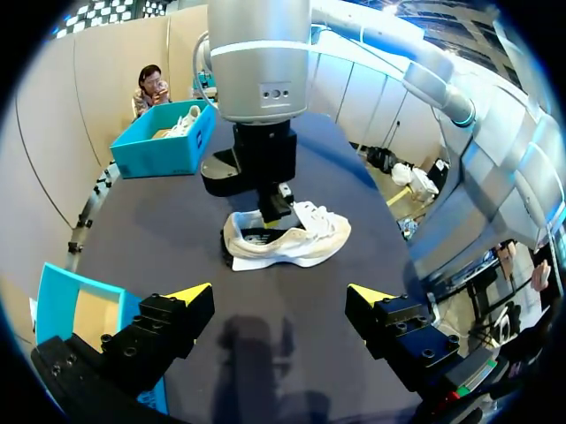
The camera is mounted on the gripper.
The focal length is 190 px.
Operator: does the spot at (x=280, y=141) exceed 10 inches in distance from the camera
(yes/no)
Robot: No
Operator: What distance separates the spot at (x=221, y=139) from the camera? (Unit: inches) Digits only.
Robot: 27.0
Operator: If I'm looking through this camera, how far away is the spot at (x=240, y=196)? (Unit: inches) Digits only.
Robot: 19.8
Operator: Is the spot at (x=254, y=60) more remote from the camera than the spot at (x=336, y=150)? (yes/no)
Robot: No
